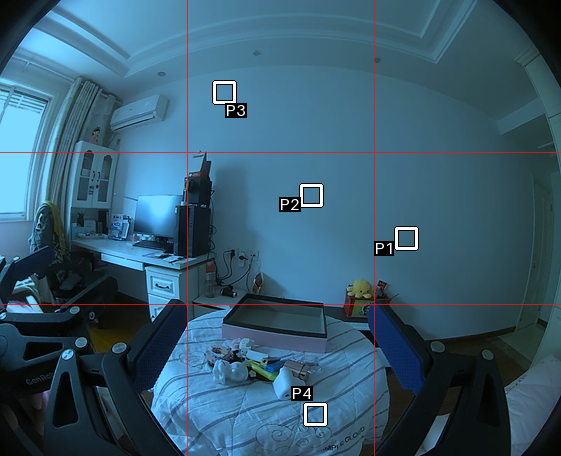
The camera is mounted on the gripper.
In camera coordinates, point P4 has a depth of 0.28 metres.
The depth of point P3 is 1.70 metres.
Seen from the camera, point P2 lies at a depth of 1.63 metres.
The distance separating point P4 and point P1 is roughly 1.62 metres.
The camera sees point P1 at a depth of 1.53 metres.
